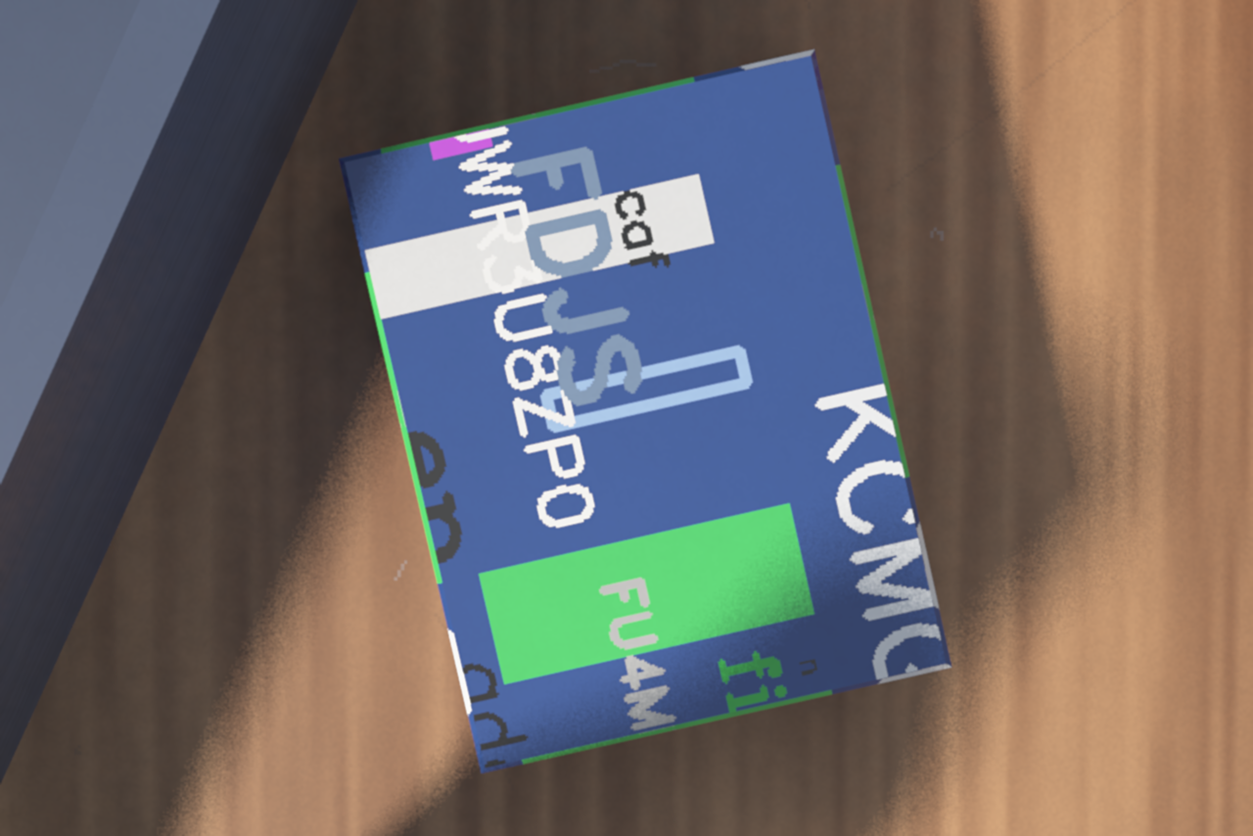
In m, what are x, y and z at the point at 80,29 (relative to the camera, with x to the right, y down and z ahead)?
(-0.082, -0.059, 0.302)

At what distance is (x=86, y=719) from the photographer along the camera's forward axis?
1.015 feet

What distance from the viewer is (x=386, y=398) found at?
307 millimetres

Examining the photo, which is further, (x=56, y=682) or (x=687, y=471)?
(x=56, y=682)

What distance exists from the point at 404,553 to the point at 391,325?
0.044 m

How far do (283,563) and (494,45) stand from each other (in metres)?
0.086

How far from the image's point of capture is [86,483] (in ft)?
0.902

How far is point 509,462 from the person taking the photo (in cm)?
28.1

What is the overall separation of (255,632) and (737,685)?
0.078m

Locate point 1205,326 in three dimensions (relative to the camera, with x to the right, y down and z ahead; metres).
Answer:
(0.089, -0.014, 0.307)

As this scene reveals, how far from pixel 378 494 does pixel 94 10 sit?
8.5 cm

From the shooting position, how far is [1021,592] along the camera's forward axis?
12.15 inches

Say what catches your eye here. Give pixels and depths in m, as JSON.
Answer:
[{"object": "box", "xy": [646, 411], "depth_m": 0.280}]

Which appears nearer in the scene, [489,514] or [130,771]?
[489,514]

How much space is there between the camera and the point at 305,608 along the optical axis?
30.9 cm

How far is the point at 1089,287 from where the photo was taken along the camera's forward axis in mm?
307

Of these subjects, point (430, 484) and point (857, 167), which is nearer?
point (430, 484)

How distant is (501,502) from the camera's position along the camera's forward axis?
28.1 centimetres
